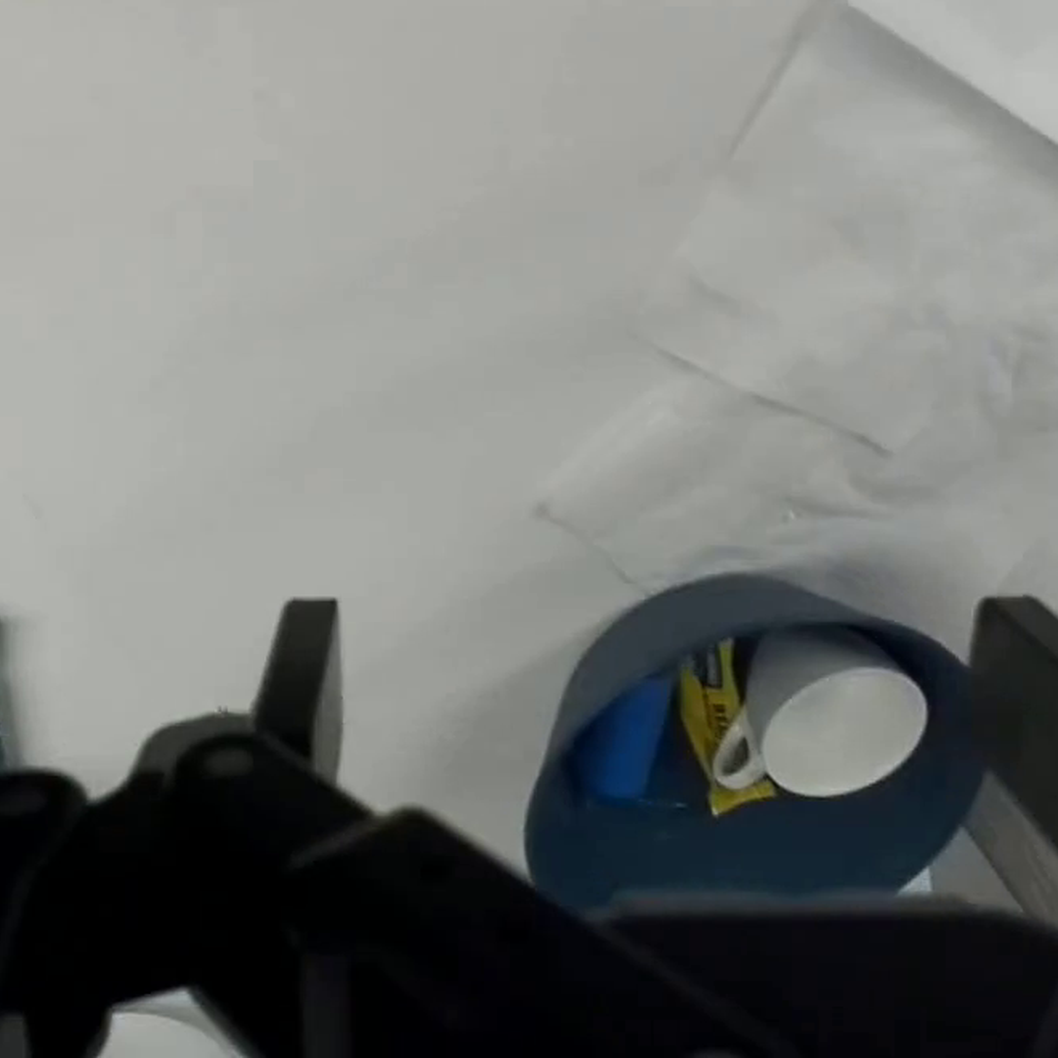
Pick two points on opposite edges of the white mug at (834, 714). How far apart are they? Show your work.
Actual size ≈ 7.1 cm
Edge pixels: (742, 704), (925, 724)
Apparent size = √((925 − 742)² + (724 − 704)²) = 184 px
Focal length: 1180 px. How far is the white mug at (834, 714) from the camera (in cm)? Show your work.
Depth = focal length × actual size / apparent size = 1180 × 7.1 / 184 = 45.5 cm
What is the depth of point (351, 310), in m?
0.371
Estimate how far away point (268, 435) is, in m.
0.390
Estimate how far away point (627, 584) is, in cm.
44.7
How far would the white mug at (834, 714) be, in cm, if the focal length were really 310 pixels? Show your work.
Depth = focal length × actual size / apparent size = 310 × 7.1 / 184 = 12.0 cm
